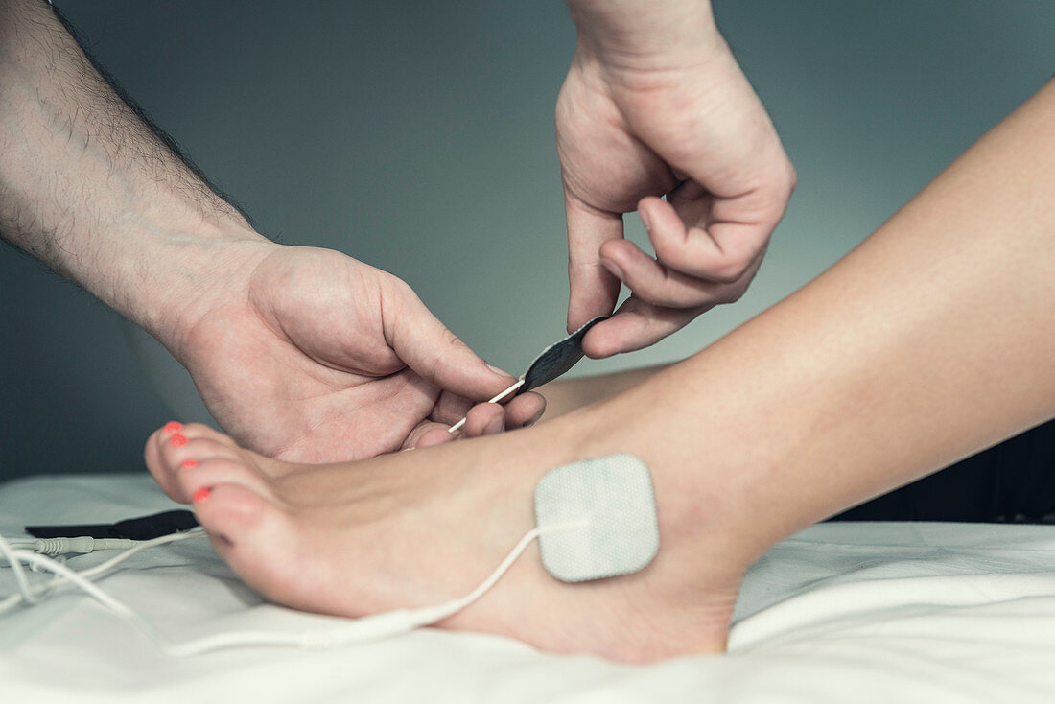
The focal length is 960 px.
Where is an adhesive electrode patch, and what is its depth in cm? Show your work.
Position in the image: (599, 517)
Edges: (548, 571), (644, 465)
Size in pixels = sqrt((644 - 548)^2 + (571 - 465)^2) = 143 px
True size: about 5.6 cm
Distance = focal length * true size / size in pixels = 960 * 5.6 / 143 = 37.6 cm
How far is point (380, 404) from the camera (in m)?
0.551
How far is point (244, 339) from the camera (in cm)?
52.0
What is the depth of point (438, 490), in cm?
39.9
